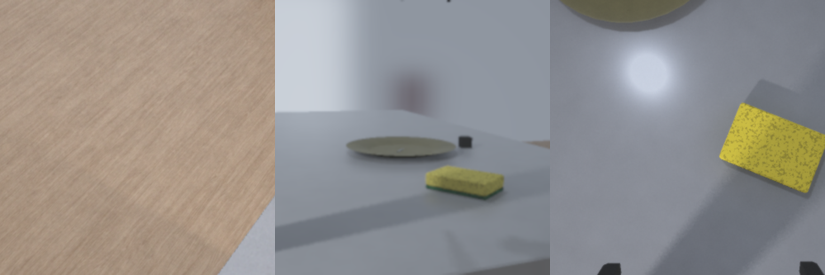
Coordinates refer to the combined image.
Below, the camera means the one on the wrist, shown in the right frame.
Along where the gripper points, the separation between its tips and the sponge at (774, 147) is twenty-six centimetres.
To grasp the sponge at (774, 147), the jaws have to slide right.
